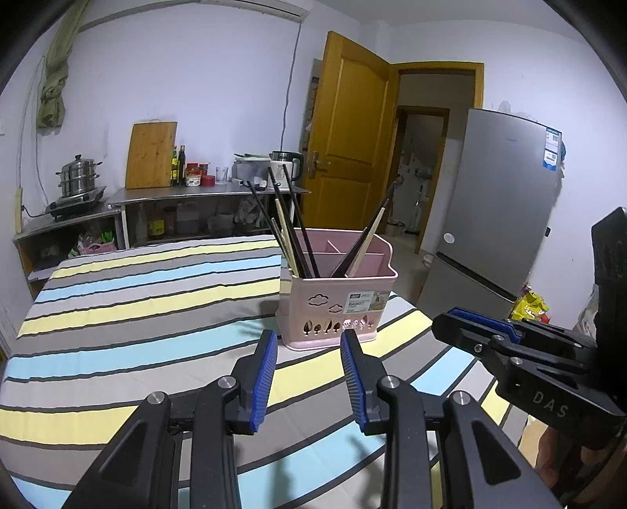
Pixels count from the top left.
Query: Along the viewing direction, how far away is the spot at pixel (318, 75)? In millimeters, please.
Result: 1489 millimeters.
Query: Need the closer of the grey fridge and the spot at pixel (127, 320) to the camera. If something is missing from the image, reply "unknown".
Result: The spot at pixel (127, 320).
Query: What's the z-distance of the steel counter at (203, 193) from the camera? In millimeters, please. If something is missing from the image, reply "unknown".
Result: 1118 millimeters.
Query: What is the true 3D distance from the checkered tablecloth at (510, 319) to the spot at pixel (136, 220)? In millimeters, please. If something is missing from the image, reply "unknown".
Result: unknown
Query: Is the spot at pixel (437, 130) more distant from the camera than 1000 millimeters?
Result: Yes.
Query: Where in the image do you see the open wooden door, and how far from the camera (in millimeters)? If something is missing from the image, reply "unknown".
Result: (345, 134), 1522 millimeters
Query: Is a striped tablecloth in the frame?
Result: Yes.
